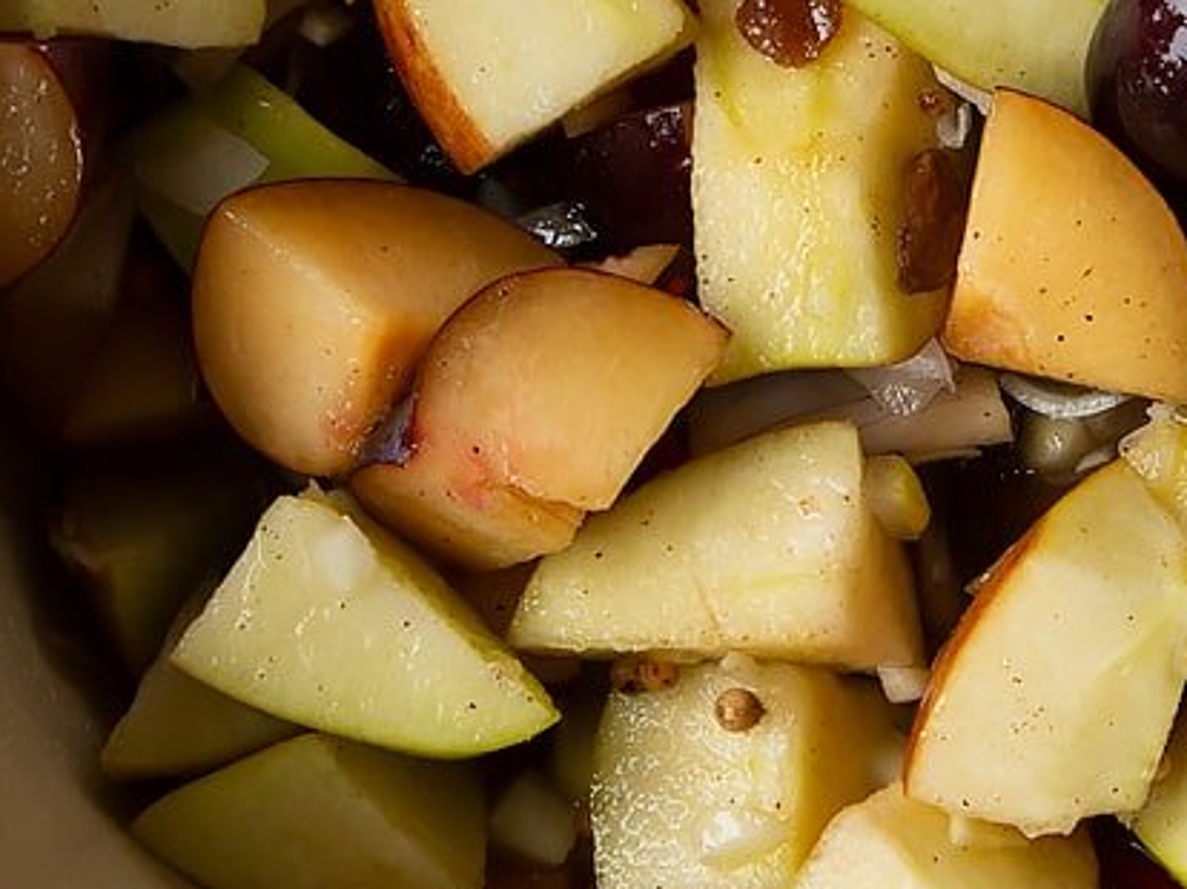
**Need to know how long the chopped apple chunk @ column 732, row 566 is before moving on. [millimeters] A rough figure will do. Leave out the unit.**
34

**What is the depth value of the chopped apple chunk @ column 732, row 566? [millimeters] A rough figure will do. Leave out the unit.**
526

